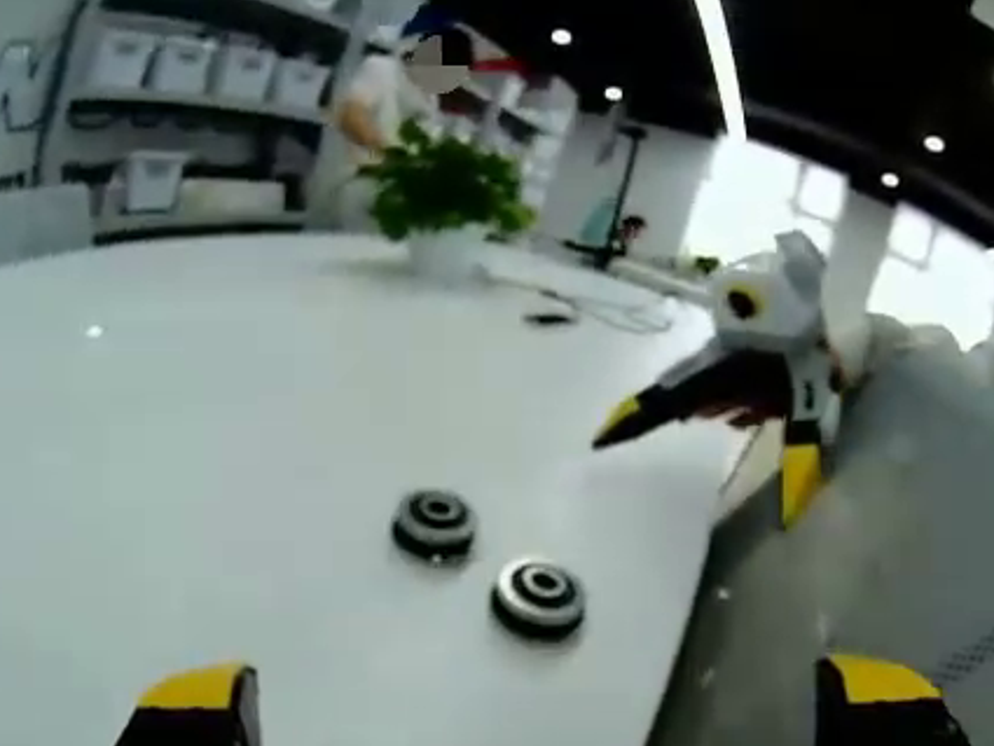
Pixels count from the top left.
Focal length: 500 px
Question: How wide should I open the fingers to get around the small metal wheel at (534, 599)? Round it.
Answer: Just about 4 cm.

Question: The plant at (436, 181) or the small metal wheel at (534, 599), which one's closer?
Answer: The small metal wheel is closest.

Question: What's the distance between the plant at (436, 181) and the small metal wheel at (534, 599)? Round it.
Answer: That's roughly 81 cm.

